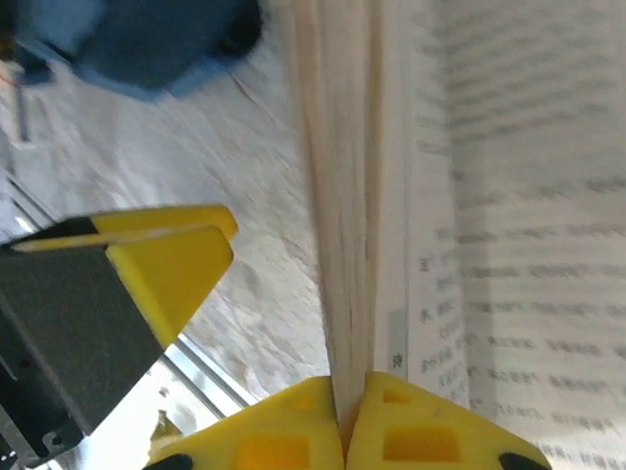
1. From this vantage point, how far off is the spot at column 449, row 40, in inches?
5.8 inches
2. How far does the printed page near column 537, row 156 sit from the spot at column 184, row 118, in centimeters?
20.6 centimeters
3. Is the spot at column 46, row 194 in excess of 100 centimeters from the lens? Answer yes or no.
no
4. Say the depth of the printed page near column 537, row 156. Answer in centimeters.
13.5 centimeters
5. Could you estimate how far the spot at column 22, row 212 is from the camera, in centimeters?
66.6 centimeters
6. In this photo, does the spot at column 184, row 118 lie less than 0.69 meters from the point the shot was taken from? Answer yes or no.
yes
